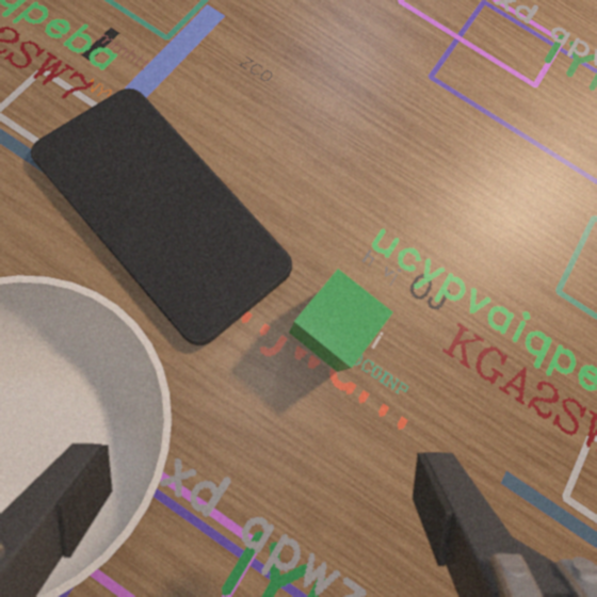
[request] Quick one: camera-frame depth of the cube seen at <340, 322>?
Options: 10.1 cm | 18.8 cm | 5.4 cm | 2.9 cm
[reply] 18.8 cm
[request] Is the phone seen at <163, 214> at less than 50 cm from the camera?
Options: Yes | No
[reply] Yes
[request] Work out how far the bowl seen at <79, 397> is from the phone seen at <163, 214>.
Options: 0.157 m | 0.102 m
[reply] 0.102 m
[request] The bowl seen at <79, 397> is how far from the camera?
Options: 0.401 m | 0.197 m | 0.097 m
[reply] 0.197 m
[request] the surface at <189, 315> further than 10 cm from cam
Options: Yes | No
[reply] Yes
